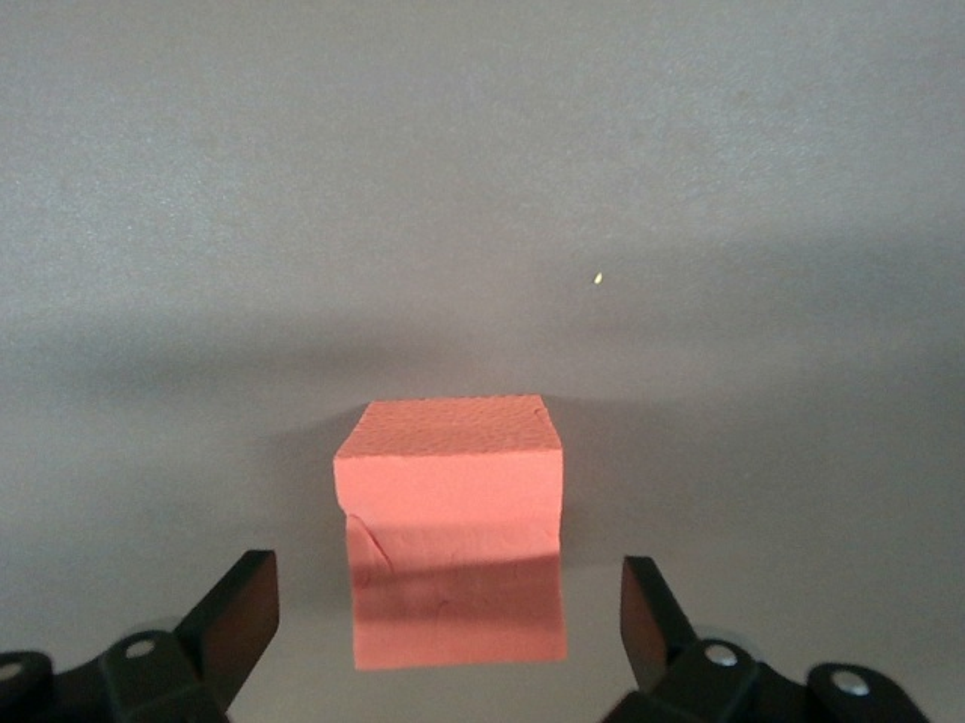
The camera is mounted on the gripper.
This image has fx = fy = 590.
From the hand camera's perspective, the block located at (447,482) is offset from the gripper centerline by 0.035 m up.
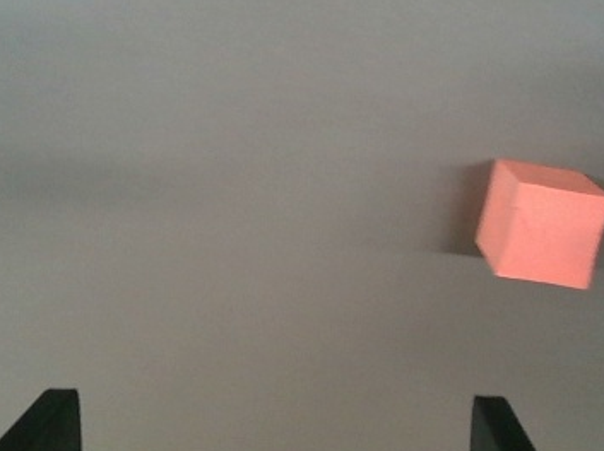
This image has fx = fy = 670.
From the hand camera's perspective, the block located at (546,216) is offset from the gripper centerline by 0.021 m up.
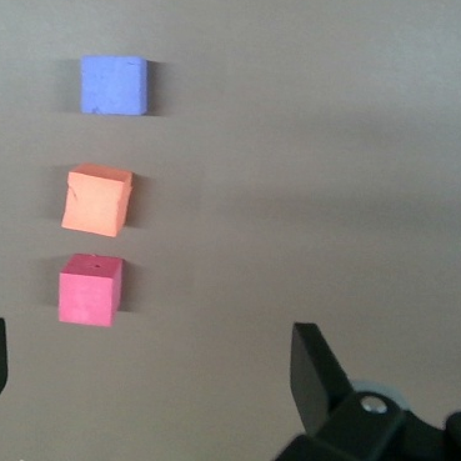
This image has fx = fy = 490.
From the hand camera's perspective, the orange block is offset from the gripper centerline by 0.007 m up.
